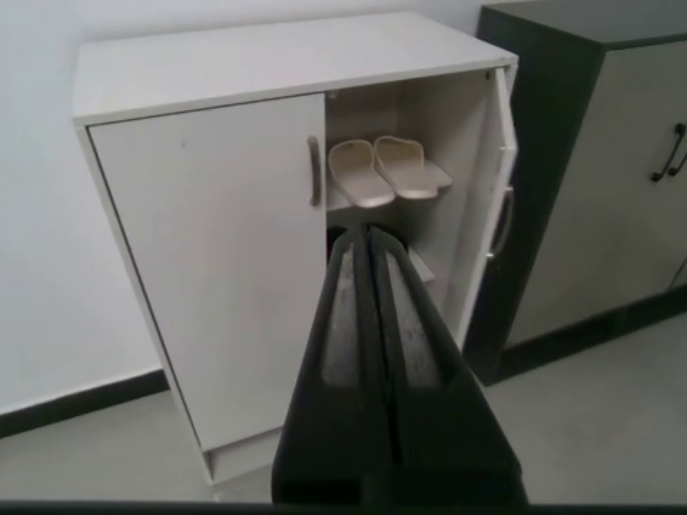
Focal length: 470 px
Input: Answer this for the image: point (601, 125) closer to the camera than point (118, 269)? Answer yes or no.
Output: yes
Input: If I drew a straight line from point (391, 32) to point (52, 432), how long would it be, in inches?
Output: 41.1 inches
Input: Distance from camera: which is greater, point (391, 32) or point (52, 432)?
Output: point (52, 432)
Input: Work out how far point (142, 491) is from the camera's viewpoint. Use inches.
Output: 35.9 inches
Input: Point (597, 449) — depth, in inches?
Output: 41.9 inches
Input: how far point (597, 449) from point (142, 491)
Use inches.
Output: 38.7 inches
